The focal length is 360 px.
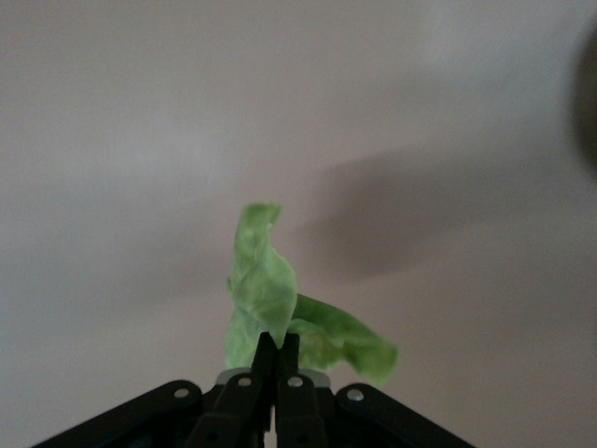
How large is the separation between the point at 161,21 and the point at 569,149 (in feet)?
1.15

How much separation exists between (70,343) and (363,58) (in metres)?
0.40

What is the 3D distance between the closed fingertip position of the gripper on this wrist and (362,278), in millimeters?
189

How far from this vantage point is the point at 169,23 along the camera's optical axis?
0.29 m

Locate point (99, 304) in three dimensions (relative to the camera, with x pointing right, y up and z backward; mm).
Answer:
(-204, -77, -361)

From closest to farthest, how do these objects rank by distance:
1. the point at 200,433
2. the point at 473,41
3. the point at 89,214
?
the point at 200,433 → the point at 473,41 → the point at 89,214

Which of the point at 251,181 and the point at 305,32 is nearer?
the point at 305,32

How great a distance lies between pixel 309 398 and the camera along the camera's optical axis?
110mm

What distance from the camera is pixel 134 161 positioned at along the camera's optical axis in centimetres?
31.8

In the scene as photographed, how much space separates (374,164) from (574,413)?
336 mm

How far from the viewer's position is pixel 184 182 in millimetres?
321

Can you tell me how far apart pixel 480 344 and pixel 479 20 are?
0.29m

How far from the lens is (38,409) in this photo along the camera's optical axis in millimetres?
404

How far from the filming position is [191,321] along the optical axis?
0.36 metres

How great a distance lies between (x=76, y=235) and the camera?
341 millimetres

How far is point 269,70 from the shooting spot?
0.958 ft

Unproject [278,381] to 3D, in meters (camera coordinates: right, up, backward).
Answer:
(-0.008, -0.052, -0.122)

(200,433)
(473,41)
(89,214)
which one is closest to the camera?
(200,433)

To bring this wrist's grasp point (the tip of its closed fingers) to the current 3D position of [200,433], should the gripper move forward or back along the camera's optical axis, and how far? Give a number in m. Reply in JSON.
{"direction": "back", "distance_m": 0.077}

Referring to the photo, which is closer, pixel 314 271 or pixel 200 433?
pixel 200 433

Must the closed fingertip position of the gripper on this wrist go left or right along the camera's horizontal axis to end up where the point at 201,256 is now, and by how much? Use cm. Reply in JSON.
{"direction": "left", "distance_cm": 8.4}

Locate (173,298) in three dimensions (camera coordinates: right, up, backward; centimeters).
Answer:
(-12.6, -6.9, -35.5)

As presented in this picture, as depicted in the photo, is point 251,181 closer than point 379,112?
No

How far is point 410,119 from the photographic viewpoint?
0.976ft

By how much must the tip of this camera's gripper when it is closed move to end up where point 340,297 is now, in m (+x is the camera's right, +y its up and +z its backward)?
(0.047, -0.004, -0.182)

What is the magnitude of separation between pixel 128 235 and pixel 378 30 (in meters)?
0.28

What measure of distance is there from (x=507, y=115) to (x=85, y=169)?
1.201 feet
